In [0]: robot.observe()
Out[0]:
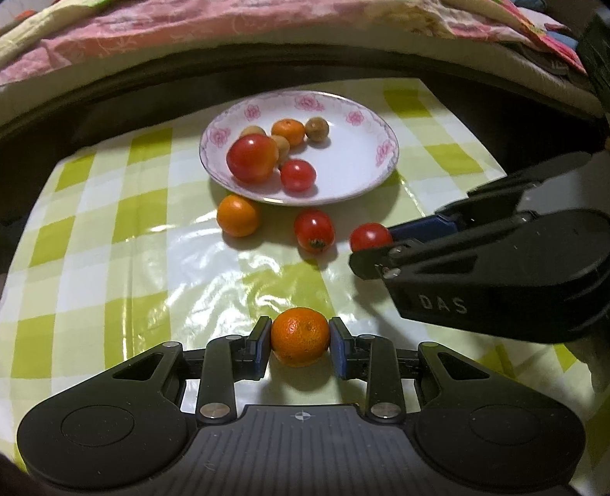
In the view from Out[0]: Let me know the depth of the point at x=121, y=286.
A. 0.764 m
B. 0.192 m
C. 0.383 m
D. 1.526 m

B. 0.192 m

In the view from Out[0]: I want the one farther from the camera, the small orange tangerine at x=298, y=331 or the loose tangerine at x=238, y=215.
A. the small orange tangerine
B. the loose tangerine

B. the loose tangerine

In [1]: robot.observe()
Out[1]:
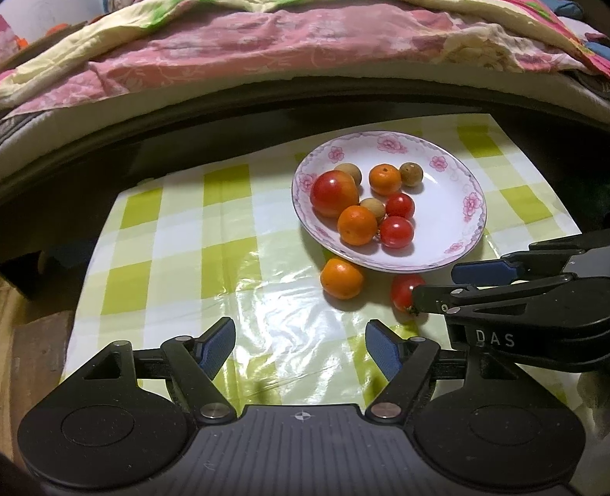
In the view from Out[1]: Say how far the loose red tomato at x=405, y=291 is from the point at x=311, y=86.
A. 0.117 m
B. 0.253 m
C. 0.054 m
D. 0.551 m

B. 0.253 m

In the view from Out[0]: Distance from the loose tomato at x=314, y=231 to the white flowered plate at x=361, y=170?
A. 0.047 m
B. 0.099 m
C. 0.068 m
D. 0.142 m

B. 0.099 m

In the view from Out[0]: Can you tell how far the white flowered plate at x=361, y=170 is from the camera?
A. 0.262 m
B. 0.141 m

A. 0.262 m

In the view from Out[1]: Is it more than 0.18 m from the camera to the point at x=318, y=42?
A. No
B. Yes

B. Yes

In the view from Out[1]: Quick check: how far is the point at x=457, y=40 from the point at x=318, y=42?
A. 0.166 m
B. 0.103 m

A. 0.166 m

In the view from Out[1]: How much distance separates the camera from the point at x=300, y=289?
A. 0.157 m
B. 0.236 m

B. 0.236 m

